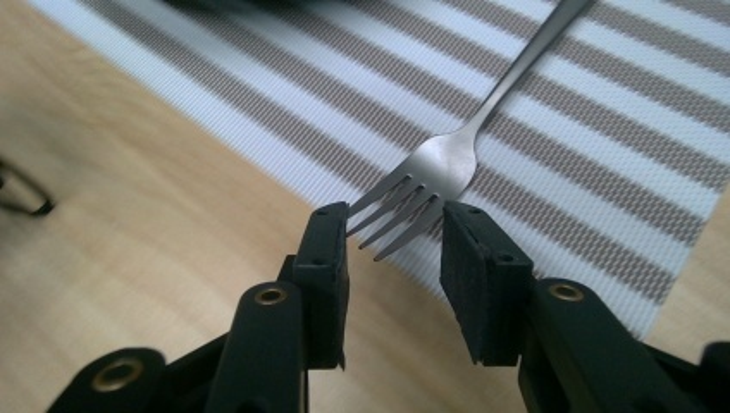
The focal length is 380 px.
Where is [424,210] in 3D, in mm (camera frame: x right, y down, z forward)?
(21, 2, 132)

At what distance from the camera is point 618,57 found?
14.4 cm

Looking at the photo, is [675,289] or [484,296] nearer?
[484,296]

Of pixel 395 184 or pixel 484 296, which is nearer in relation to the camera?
pixel 484 296

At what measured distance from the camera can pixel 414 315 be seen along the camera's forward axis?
12.1 centimetres

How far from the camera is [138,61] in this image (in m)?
0.167

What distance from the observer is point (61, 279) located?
13.6cm

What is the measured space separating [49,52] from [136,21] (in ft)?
0.141

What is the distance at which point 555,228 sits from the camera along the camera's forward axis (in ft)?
0.411

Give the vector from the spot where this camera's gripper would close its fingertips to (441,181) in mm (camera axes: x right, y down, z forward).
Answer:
(19, -15, 22)

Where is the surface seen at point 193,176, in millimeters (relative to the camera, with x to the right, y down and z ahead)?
(-66, -12, 145)

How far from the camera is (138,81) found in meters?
0.163

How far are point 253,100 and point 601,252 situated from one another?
0.140 m

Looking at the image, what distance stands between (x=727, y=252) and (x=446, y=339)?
0.093m

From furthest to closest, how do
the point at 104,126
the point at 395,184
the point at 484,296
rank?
the point at 104,126, the point at 395,184, the point at 484,296

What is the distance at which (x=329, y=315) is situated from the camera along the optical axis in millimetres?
72

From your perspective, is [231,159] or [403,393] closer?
[403,393]

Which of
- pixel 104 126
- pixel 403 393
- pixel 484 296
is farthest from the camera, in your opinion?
pixel 104 126

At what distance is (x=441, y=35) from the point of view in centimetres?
15.6

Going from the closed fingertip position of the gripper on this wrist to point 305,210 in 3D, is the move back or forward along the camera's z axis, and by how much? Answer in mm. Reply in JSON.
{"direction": "forward", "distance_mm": 24}

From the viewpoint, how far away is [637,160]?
0.426 ft

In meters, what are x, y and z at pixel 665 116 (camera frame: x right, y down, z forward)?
(0.109, -0.033, 0.134)

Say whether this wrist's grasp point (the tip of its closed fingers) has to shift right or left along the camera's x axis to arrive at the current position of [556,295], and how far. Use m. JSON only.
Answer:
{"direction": "right", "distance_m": 0.026}

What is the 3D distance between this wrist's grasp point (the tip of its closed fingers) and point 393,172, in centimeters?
3.1

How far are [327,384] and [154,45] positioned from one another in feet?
0.536

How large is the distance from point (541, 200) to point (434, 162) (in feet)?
0.128

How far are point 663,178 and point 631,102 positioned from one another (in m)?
0.031
